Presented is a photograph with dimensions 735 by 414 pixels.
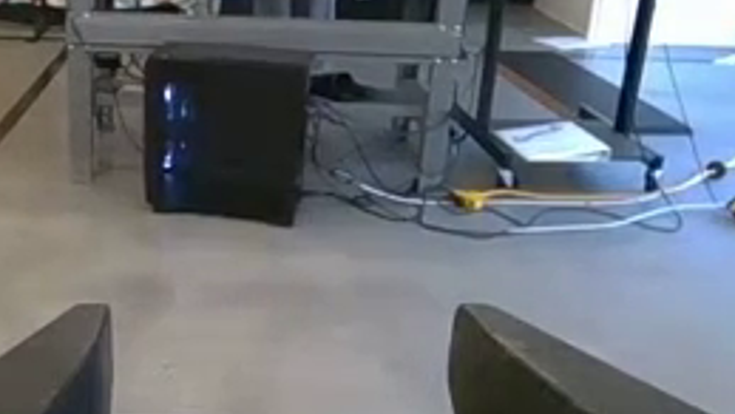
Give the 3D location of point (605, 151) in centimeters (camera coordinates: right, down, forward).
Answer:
(77.9, -18.9, 332.3)

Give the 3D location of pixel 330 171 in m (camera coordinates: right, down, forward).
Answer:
(-0.134, -0.116, 3.034)

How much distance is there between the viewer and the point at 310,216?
9.421ft

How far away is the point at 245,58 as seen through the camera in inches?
103.45

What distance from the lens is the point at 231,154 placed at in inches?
107.03

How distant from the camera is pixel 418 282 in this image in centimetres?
251.4

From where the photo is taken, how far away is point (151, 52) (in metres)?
2.676

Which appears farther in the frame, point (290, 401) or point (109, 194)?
point (109, 194)

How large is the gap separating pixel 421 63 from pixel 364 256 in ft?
2.429

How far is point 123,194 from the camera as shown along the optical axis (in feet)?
9.452

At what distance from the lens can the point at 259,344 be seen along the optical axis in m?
2.106

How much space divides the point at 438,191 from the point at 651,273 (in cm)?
70.1

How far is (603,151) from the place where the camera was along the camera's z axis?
332.1 cm

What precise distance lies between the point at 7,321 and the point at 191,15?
120.0 centimetres

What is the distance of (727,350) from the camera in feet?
7.739

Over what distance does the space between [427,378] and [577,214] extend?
1.254 metres

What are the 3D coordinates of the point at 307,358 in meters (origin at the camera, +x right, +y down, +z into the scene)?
(-0.141, 0.338, 2.066)

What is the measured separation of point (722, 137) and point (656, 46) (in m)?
1.465

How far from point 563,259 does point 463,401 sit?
272.0cm
